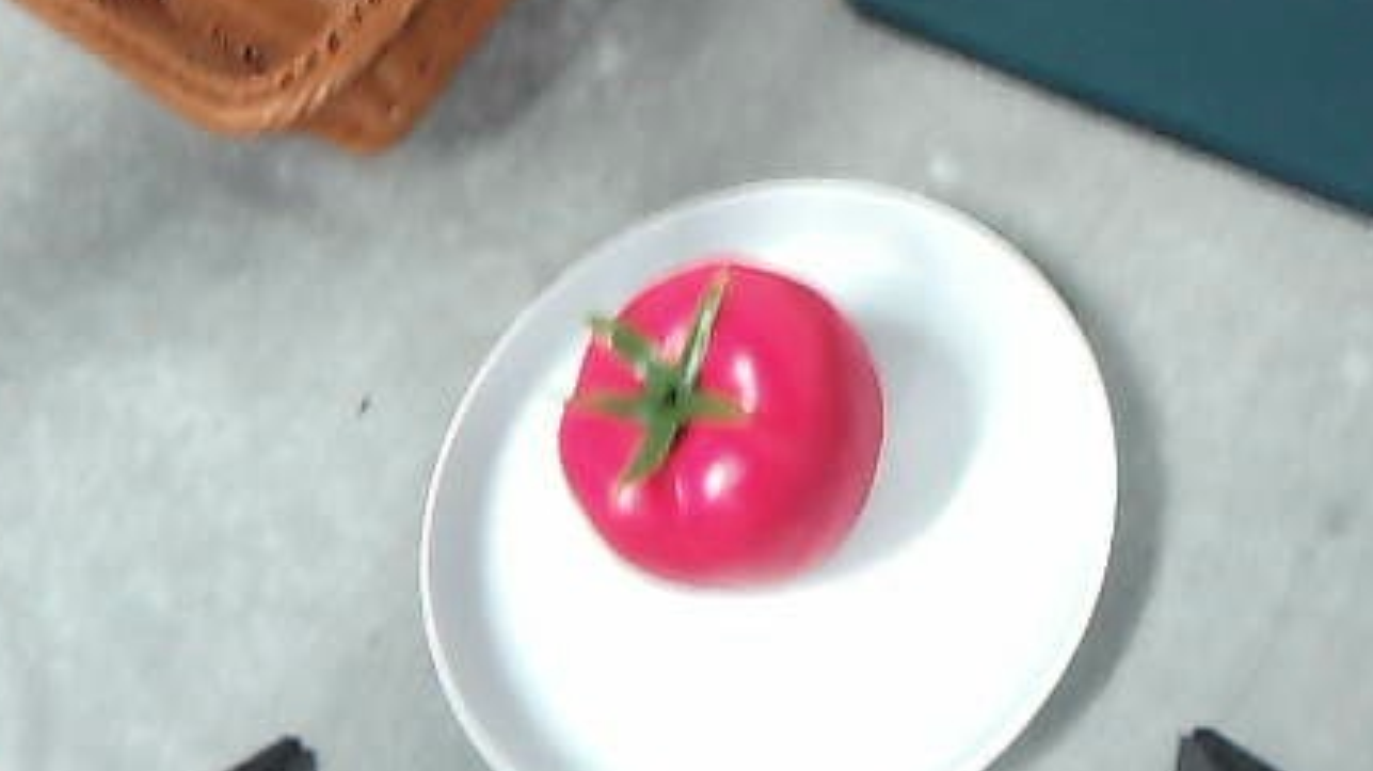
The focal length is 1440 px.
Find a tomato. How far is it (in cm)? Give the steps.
Position in the image: (724, 414)
Opposite edges: (675, 576), (776, 273)
Size in pixels = √((776 − 675)² + (576 − 273)²) = 319 px
Actual size ≈ 7.6 cm
Depth = focal length × actual size ÷ size in pixels = 1440 × 7.6 ÷ 319 = 34.3 cm
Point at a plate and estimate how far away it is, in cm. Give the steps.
Position in the image: (702, 727)
Opposite edges: (424, 526), (1112, 526)
Size in pixels = 1112 − 424 = 688 px
Actual size ≈ 18.5 cm
Depth = focal length × actual size ÷ size in pixels = 1440 × 18.5 ÷ 688 = 38.7 cm
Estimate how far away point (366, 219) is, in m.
0.47
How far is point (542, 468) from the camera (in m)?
0.41
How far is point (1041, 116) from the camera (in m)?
0.41
